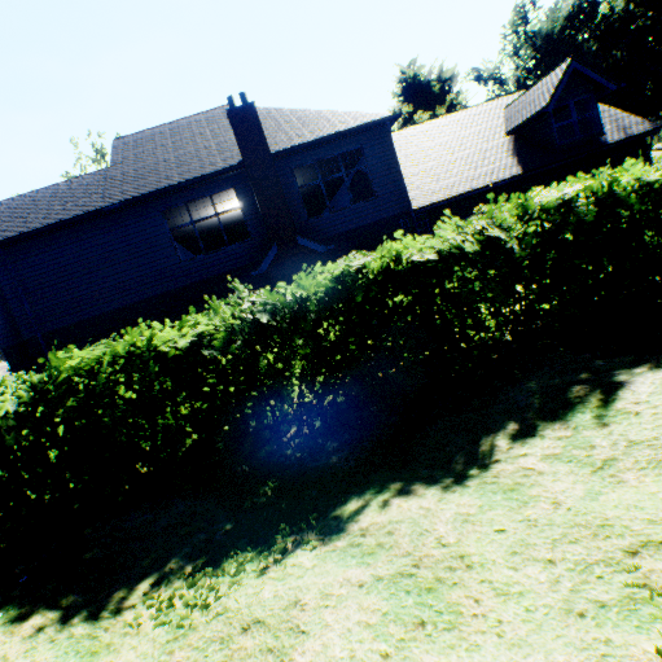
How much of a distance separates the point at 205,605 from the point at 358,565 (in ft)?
4.72

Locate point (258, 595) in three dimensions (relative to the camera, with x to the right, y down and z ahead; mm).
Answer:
(-641, 2289, 3491)

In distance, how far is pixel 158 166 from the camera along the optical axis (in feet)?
52.1

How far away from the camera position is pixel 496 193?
55.5 ft

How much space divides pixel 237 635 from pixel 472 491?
2.43 meters

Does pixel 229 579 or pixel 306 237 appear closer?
pixel 229 579

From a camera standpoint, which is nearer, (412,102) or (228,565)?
(228,565)

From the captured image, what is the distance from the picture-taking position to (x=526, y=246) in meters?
6.69

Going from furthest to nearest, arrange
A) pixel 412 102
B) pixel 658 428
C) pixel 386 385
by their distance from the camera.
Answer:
1. pixel 412 102
2. pixel 386 385
3. pixel 658 428

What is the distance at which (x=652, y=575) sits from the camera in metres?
2.73

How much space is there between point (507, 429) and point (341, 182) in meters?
20.1

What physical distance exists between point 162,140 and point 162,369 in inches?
619

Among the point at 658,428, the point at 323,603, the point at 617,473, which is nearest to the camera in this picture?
the point at 323,603

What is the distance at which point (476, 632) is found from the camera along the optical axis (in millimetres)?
2602

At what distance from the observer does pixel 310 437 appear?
236 inches

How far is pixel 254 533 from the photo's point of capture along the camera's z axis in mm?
4521

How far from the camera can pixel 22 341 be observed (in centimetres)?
1468

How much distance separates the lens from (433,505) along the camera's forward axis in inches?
157

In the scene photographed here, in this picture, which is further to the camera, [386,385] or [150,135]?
[150,135]

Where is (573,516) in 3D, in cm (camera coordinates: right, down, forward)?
(191, 148, 342)

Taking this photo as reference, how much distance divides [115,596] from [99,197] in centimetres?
1461

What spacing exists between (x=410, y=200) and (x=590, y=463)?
544 inches

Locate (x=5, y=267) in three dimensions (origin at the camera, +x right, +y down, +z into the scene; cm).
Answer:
(-1158, -226, 1395)
